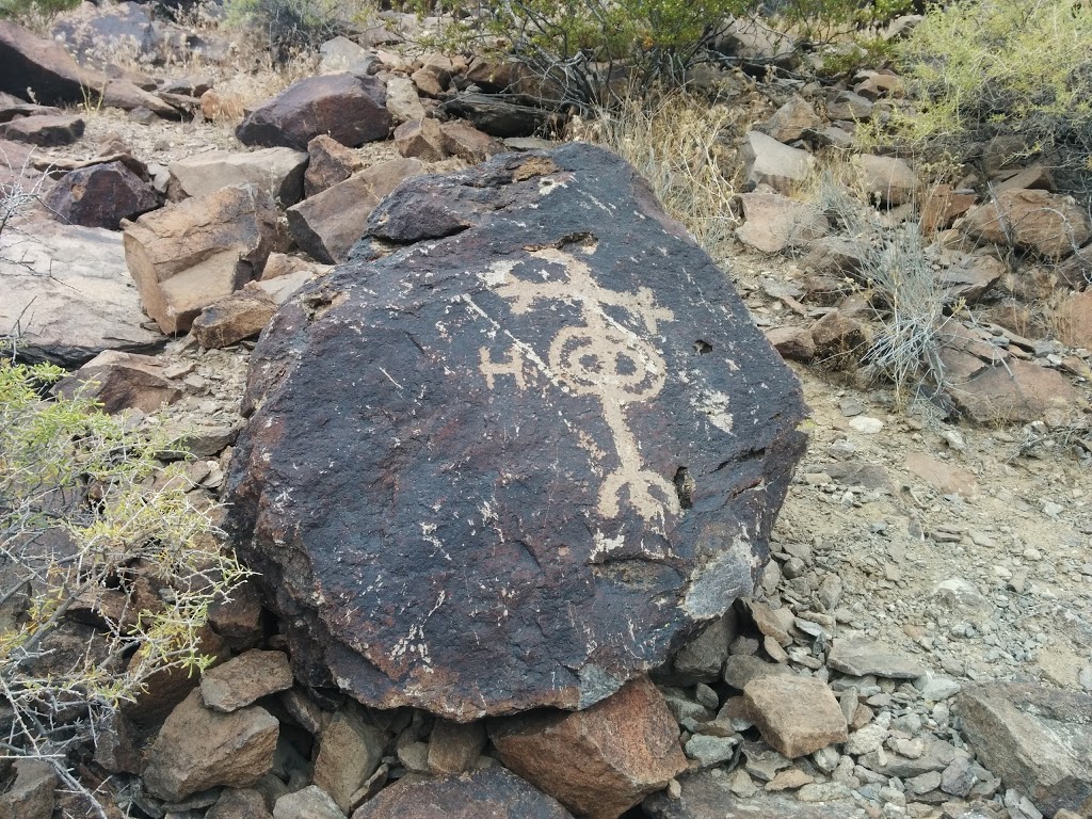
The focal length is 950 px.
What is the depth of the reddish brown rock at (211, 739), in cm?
225.2
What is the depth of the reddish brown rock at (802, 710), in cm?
238.3
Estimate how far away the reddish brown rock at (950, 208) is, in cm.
484.4
